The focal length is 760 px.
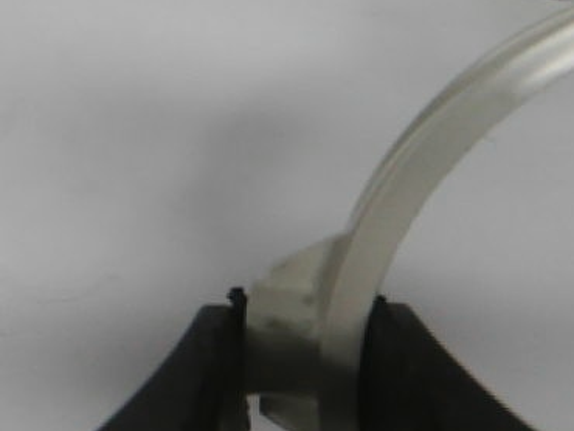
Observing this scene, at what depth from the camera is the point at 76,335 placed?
24.0 cm

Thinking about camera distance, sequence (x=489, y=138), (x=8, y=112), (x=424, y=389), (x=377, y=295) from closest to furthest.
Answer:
1. (x=424, y=389)
2. (x=377, y=295)
3. (x=8, y=112)
4. (x=489, y=138)

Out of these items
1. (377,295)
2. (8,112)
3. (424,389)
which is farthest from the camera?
(8,112)

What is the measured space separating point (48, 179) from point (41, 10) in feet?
0.168

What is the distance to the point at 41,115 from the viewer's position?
0.764 feet

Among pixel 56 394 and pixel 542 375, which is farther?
pixel 542 375

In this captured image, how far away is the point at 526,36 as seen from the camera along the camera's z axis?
114mm

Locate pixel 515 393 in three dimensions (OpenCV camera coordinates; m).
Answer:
(0.077, 0.060, 0.260)

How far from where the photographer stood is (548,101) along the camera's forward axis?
25.4cm

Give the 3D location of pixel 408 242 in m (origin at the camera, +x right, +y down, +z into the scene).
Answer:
(0.040, 0.009, 0.251)

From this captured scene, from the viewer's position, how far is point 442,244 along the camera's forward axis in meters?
0.253

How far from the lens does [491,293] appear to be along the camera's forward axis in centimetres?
25.7

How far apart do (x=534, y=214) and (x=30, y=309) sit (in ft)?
0.544

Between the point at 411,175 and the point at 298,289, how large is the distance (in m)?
0.028

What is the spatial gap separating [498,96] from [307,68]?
0.444ft

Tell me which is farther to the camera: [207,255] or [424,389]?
[207,255]

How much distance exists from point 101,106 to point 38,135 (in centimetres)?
2.1

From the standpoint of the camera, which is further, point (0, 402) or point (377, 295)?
point (0, 402)

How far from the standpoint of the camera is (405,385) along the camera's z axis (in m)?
0.098

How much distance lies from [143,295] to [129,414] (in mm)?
155

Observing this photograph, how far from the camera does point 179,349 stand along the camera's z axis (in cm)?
10.8

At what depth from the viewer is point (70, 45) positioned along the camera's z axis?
0.763 ft

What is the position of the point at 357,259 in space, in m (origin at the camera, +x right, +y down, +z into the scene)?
(0.011, 0.007, 0.119)
